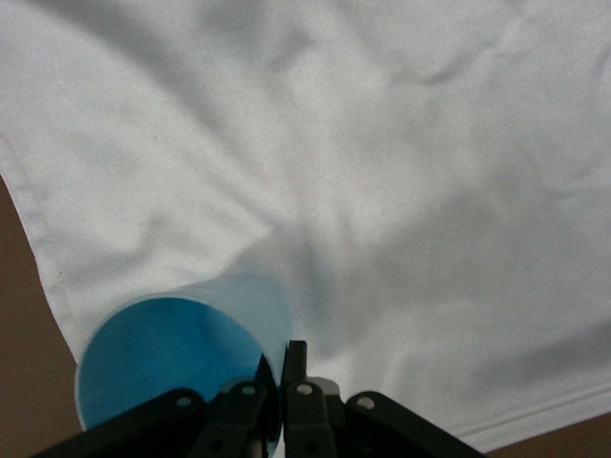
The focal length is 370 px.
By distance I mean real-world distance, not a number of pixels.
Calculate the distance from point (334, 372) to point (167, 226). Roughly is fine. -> Approximately 13 centimetres
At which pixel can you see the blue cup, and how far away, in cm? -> (173, 354), 18 centimetres
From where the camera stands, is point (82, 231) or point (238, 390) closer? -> Point (238, 390)
